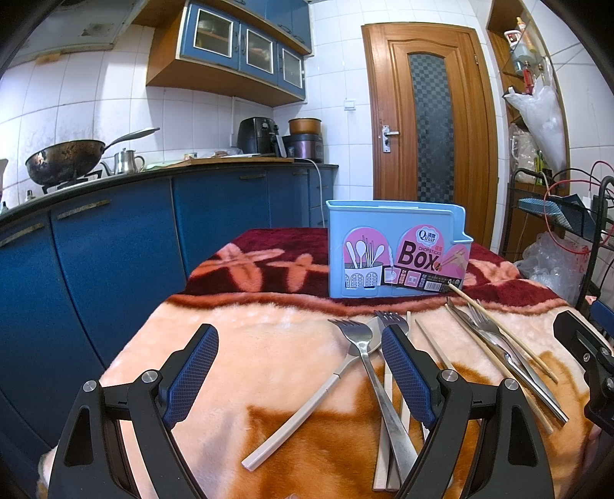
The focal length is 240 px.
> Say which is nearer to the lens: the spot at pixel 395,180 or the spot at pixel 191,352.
spot at pixel 191,352
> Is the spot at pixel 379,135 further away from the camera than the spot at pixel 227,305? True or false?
True
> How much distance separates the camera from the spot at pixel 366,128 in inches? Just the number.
54.4
